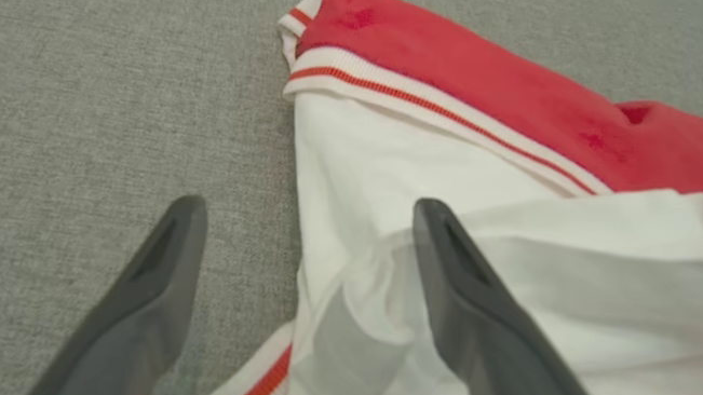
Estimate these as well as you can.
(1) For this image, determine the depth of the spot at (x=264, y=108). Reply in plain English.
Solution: From the look of it, the spot at (x=264, y=108) is 0.17 m from the camera.
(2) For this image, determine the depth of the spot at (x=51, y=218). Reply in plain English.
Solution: From the look of it, the spot at (x=51, y=218) is 0.13 m from the camera.
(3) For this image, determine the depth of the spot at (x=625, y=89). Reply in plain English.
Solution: From the look of it, the spot at (x=625, y=89) is 0.23 m from the camera.
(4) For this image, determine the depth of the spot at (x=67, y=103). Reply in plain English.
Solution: From the look of it, the spot at (x=67, y=103) is 0.15 m from the camera.
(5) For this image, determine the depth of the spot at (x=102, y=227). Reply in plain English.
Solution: From the look of it, the spot at (x=102, y=227) is 0.13 m from the camera.
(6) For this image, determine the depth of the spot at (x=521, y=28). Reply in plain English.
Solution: From the look of it, the spot at (x=521, y=28) is 0.24 m from the camera.
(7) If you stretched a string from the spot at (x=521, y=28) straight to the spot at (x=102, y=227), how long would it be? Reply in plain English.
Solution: The distance from the spot at (x=521, y=28) to the spot at (x=102, y=227) is 0.20 m.
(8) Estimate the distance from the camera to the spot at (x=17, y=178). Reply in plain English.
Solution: The camera sees the spot at (x=17, y=178) at a depth of 0.14 m.
